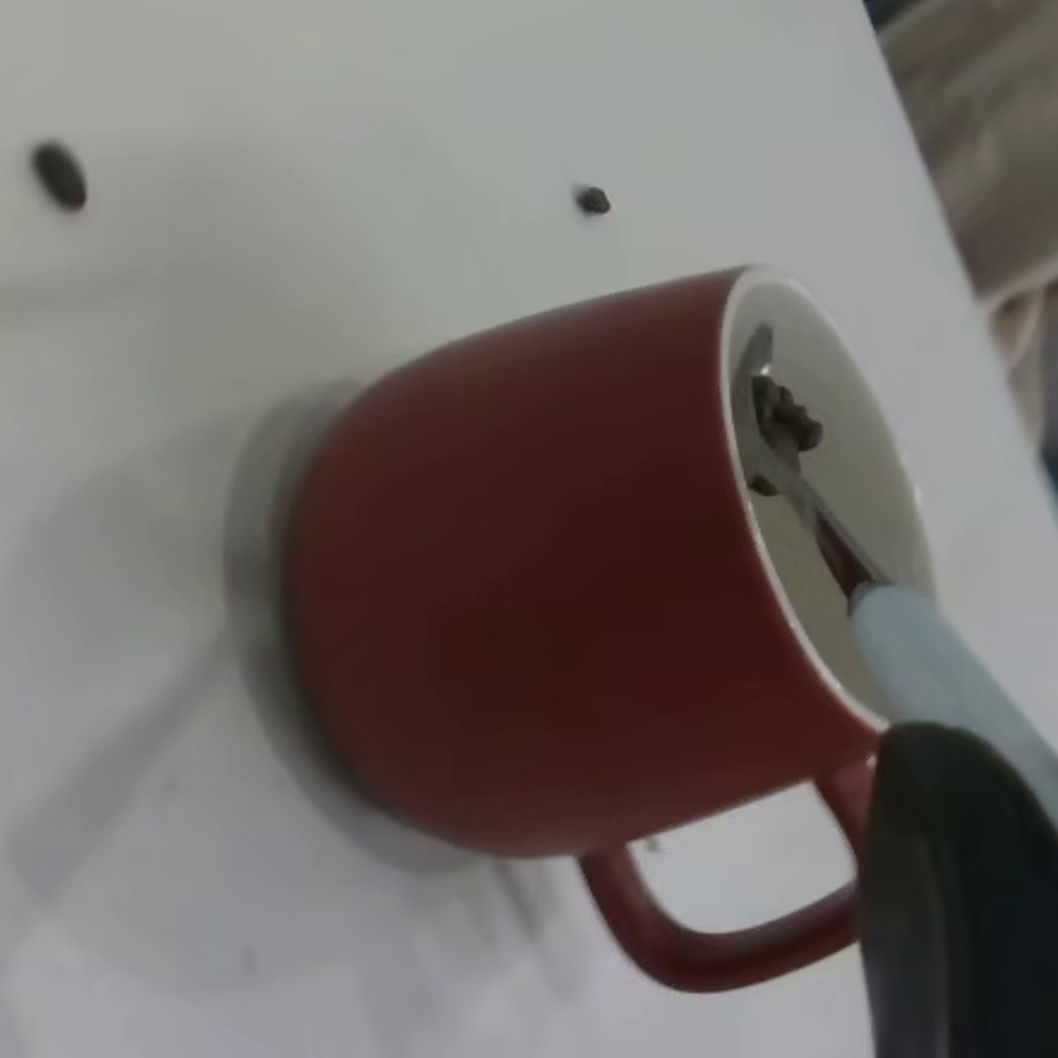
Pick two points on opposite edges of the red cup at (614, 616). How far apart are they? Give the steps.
Physical size ≈ 12.3 cm
Edge pixels: (540, 318), (707, 989)
Size in the image = √((707 - 540)² + (989 - 318)²) = 691 px
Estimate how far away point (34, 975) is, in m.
0.190
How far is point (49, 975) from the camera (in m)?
0.191
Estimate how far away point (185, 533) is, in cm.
23.5
